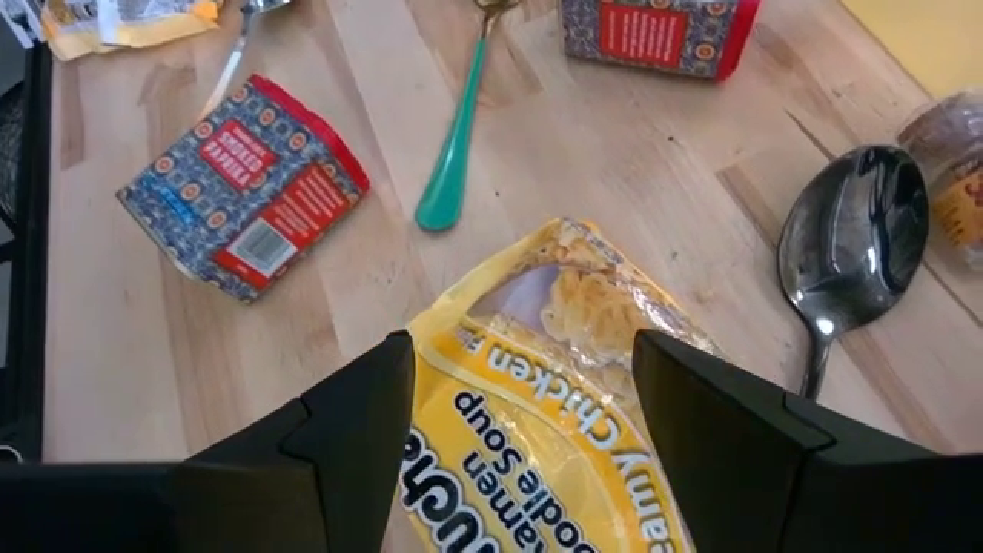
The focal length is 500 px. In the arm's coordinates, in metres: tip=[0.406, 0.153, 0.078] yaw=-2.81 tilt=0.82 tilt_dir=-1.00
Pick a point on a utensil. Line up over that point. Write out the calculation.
Utensil: at (854, 232)
Spot straight below the gripper: (561, 398)
Error right in the picture ≈ 0.104 m
Error up in the picture ≈ 0.056 m
Picture right, in the arm's axes = (cos(yaw), sin(yaw)) = (cos(-2.81), sin(-2.81)) = (-0.946, -0.326)
Picture up, in the arm's axes = (-sin(yaw), cos(yaw)) = (0.326, -0.946)
Move = error right * picture right + error up * picture up = 0.104 * (-0.946, -0.326) + 0.056 * (0.326, -0.946) = (-0.080, -0.087) m
Target = tip + move = (0.406, 0.153) + (-0.080, -0.087) = (0.326, 0.066) m
Length of the move = sqrt((-0.080)^2 + (-0.087)^2) = 0.118 m
Lined up to begin with (within 0.02 m)? 0.118 >= 0.02, so no
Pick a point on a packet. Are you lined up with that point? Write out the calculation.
Packet: at (240, 197)
Spot straight below the gripper: (561, 398)
Error right in the picture ≈ -0.121 m
Error up in the picture ≈ 0.081 m
Picture right, in the arm's axes = (cos(yaw), sin(yaw)) = (cos(-2.81), sin(-2.81)) = (-0.946, -0.326)
Picture up, in the arm's axes = (-sin(yaw), cos(yaw)) = (0.326, -0.946)
Move = error right * picture right + error up * picture up = -0.121 * (-0.946, -0.326) + 0.081 * (0.326, -0.946) = (0.141, -0.037) m
Target = tip + move = (0.406, 0.153) + (0.141, -0.037) = (0.547, 0.116) m
Length of the move = sqrt(0.141^2 + (-0.037)^2) = 0.146 m
Lined up (within 0.02 m)? 0.146 >= 0.02, so no
